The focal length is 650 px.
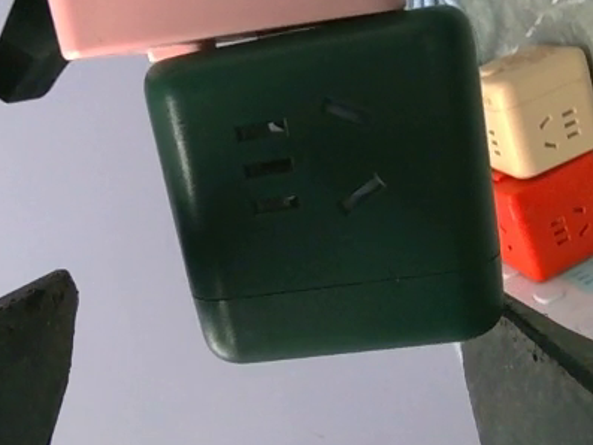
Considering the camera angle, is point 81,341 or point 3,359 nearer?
point 3,359

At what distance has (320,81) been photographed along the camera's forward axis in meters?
0.10

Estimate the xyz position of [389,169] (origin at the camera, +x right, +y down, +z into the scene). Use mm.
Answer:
(15, -9, 105)

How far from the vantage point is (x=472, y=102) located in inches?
4.02

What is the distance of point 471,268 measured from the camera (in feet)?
0.36

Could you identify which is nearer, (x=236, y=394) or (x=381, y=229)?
(x=381, y=229)

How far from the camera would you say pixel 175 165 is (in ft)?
0.36

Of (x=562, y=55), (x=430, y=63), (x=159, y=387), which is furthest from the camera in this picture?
(x=159, y=387)

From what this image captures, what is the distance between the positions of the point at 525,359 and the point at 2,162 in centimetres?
77.0

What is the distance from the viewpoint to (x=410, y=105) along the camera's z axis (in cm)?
10.1

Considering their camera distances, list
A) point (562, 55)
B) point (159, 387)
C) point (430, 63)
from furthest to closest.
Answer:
point (159, 387), point (562, 55), point (430, 63)

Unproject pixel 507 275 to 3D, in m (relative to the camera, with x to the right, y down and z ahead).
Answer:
(0.135, 0.034, 0.413)

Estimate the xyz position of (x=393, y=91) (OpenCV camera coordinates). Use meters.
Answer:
(0.015, -0.021, 0.101)

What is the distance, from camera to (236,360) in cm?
12.0

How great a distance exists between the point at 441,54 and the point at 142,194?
0.70 m

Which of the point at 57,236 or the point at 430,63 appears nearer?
the point at 430,63

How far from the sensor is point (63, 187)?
76.4cm

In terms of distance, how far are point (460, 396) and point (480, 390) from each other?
0.64 m

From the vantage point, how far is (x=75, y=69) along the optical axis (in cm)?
79.0

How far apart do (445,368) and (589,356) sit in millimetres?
675

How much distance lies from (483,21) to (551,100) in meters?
0.13

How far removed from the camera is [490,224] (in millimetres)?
109
